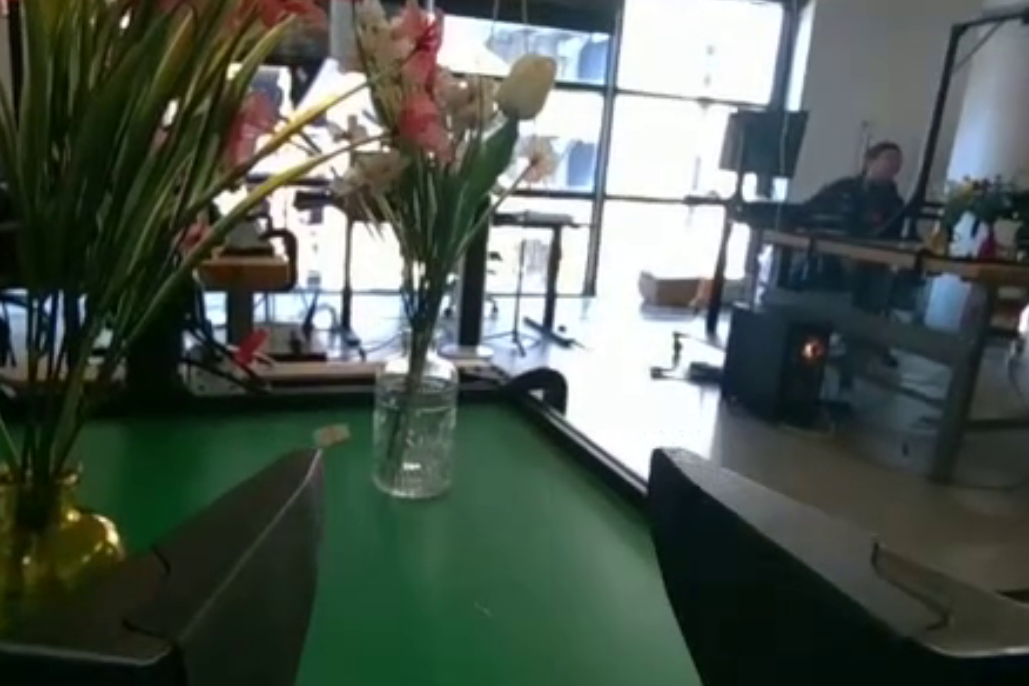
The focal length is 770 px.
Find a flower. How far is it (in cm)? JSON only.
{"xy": [522, 95], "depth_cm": 49.8}
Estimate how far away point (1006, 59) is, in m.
3.58
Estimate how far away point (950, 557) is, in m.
2.33
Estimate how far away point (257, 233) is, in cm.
199.3
